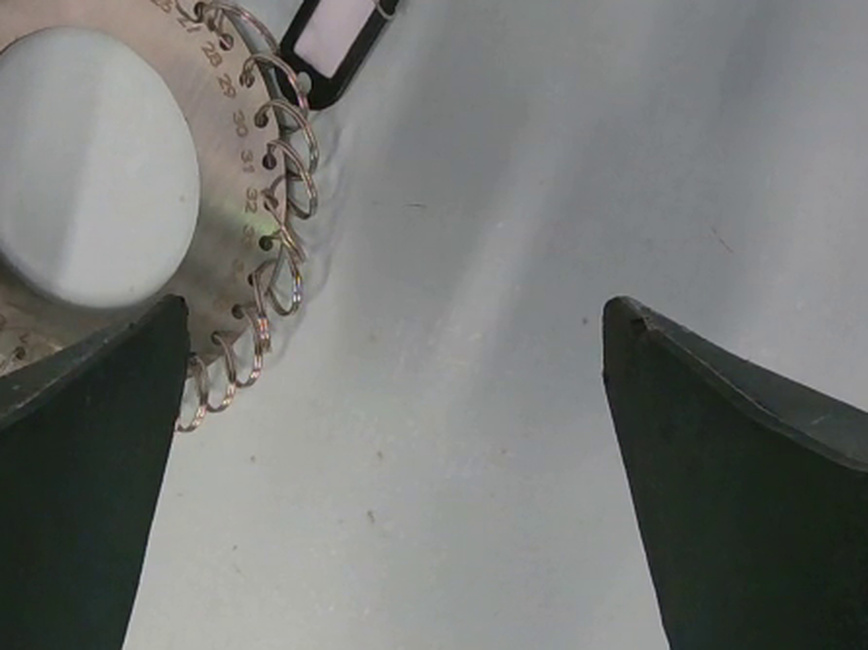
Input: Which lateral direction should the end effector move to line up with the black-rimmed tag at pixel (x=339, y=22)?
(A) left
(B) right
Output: A
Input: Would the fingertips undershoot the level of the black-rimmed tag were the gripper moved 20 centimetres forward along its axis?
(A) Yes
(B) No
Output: B
